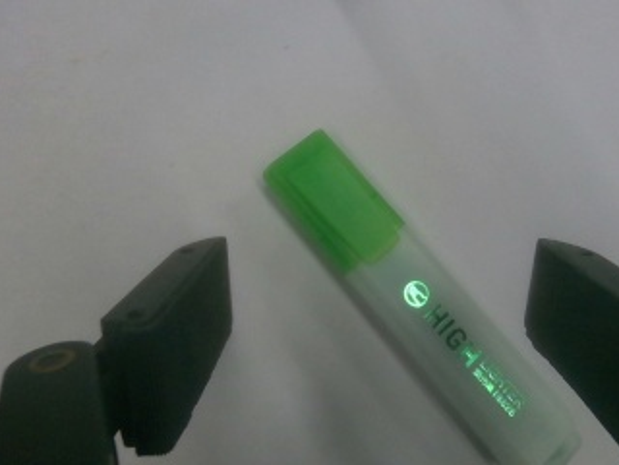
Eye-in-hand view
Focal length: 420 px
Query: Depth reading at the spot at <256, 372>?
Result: 12.6 cm
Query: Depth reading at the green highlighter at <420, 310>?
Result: 11.7 cm
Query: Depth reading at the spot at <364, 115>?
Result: 14.3 cm
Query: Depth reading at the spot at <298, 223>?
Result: 13.5 cm
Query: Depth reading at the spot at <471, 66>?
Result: 14.9 cm
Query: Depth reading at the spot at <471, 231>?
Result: 13.7 cm
